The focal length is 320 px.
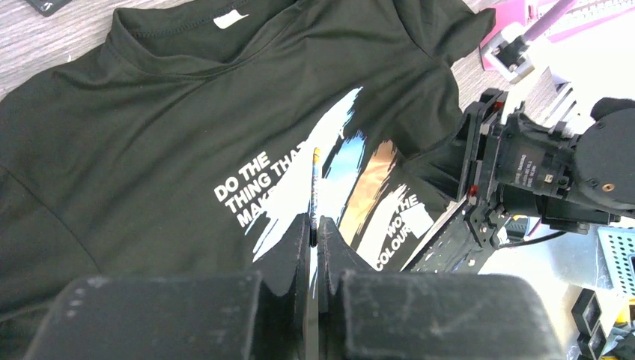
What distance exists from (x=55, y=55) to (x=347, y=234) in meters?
0.314

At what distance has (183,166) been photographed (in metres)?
0.288

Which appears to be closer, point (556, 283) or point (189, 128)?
point (189, 128)

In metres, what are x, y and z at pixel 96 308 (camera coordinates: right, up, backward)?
(-0.022, -0.013, -0.032)

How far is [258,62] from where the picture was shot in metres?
0.320

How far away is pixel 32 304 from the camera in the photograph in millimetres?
223

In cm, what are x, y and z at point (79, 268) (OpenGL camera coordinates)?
(-18.0, -6.6, -24.2)

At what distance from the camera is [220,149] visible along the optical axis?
305 mm

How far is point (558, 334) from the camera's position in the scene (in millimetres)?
30

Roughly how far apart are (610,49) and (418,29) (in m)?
0.415

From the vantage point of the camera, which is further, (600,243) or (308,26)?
(600,243)

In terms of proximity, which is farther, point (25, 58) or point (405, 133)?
point (405, 133)

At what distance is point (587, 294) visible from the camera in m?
0.684

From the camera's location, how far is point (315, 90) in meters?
0.348

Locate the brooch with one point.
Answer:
(314, 187)

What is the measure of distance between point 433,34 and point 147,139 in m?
0.362

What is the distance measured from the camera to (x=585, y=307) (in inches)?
26.21

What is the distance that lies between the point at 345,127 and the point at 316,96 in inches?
1.97
